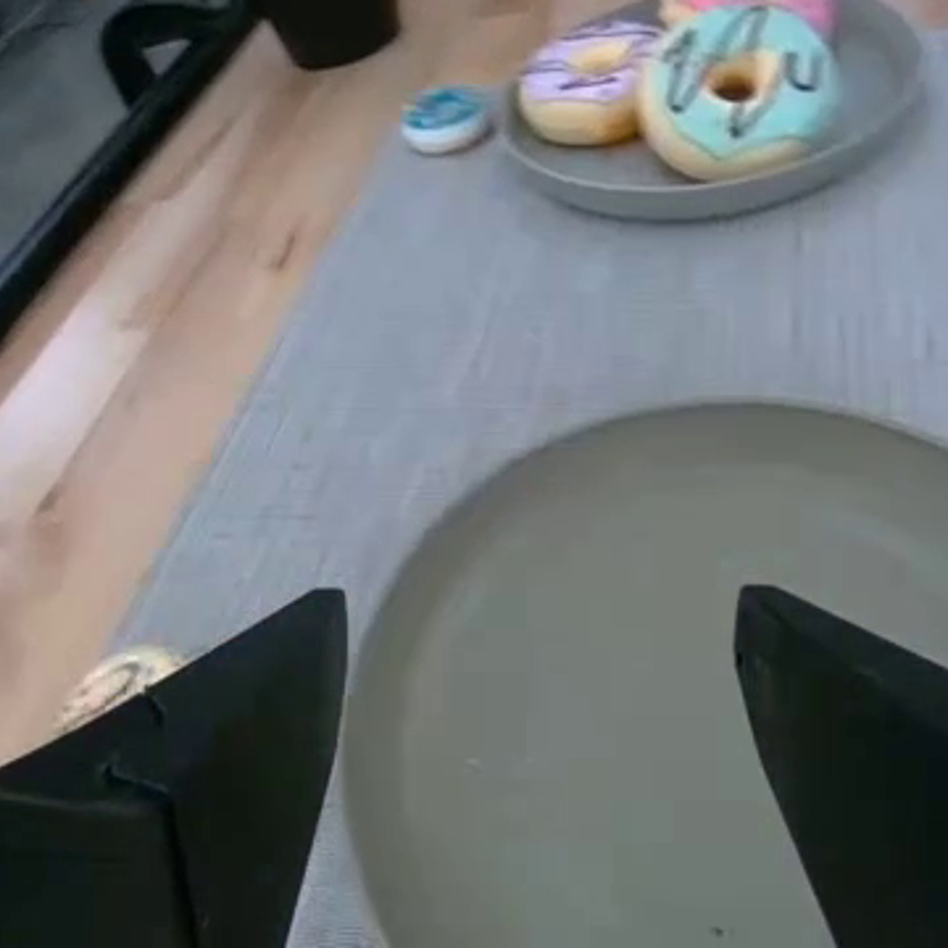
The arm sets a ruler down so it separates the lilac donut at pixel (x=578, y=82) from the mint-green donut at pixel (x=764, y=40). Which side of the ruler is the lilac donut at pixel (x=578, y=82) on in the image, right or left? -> left
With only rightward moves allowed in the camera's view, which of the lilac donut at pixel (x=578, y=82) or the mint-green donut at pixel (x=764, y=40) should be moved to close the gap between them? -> the lilac donut
